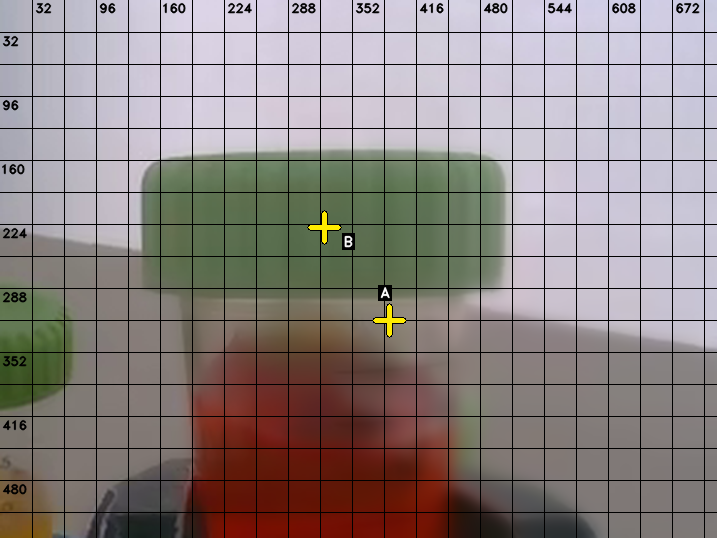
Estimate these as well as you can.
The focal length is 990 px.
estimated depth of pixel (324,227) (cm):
7.9
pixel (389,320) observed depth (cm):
8.1
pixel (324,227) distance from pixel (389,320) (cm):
0.9
